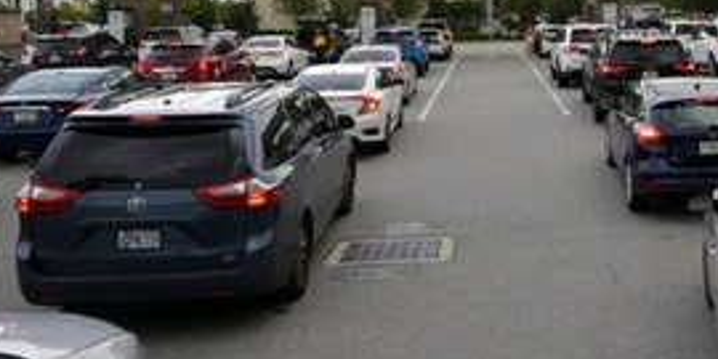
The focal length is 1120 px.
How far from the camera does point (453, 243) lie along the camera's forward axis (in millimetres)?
10666

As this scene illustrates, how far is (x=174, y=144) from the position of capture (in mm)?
7902

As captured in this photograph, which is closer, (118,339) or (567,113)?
(118,339)

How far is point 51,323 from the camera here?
212 inches

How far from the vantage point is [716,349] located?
23.0 ft

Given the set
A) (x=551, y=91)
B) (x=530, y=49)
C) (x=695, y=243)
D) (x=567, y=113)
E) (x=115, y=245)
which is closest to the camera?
(x=115, y=245)

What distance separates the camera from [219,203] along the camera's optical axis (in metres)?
7.67

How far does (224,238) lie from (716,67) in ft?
82.2

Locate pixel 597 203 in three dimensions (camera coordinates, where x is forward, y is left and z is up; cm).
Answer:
(1244, -268, -27)

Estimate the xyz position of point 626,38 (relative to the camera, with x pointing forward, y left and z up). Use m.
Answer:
(20.42, -4.94, 2.60)

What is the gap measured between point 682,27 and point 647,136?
29.2 m

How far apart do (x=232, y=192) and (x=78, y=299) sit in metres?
1.28

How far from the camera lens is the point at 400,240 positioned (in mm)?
10900

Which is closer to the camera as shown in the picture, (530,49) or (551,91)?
(551,91)

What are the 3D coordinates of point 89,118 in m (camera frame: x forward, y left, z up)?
(8.04, 1.90, 0.43)

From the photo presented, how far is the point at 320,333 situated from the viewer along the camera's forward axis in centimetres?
775

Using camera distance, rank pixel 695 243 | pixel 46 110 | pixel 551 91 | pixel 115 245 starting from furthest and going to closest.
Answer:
1. pixel 551 91
2. pixel 46 110
3. pixel 695 243
4. pixel 115 245

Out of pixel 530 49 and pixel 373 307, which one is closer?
pixel 373 307

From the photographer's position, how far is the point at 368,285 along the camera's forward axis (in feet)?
29.8

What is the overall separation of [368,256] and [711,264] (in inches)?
151

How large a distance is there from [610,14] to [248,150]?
4680 centimetres

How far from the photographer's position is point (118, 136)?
26.1 feet

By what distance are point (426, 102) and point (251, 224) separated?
19.3 metres
